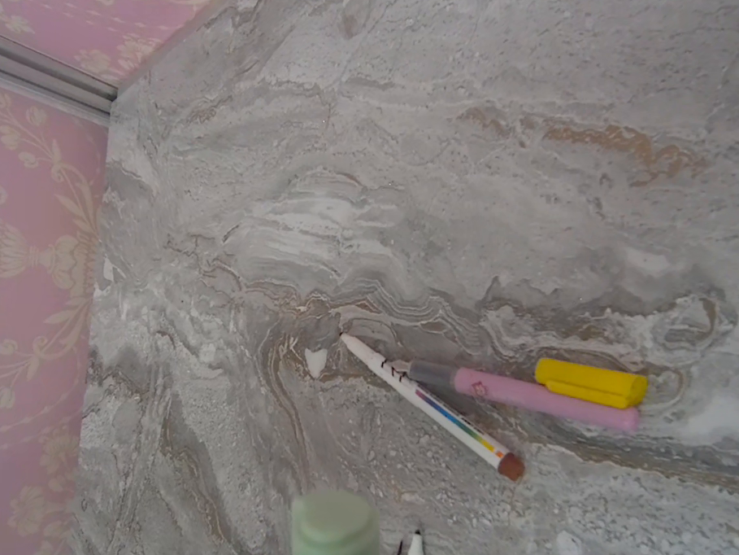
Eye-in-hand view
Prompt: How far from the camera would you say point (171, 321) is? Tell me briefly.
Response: The camera's distance to point (171, 321) comes out to 48.3 centimeters.

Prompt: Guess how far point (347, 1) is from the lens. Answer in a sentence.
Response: Seen from the camera, point (347, 1) lies at a depth of 39.2 centimeters.

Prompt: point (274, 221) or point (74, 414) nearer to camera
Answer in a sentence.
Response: Between point (274, 221) and point (74, 414), the one that comes first in depth is point (274, 221).

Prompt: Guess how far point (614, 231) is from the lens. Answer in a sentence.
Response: Relative to the camera, point (614, 231) sits at a depth of 24.5 centimeters.

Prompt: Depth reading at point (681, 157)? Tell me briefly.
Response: The range from the camera to point (681, 157) is 23.3 centimeters.

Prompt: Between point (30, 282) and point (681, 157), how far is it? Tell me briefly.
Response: Point (681, 157) and point (30, 282) are 66.5 centimeters apart.

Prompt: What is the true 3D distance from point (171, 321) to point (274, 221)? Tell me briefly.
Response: The distance from point (171, 321) to point (274, 221) is 15.3 centimeters.

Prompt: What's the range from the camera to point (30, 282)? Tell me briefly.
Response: Measured from the camera, point (30, 282) is 62.8 centimeters away.

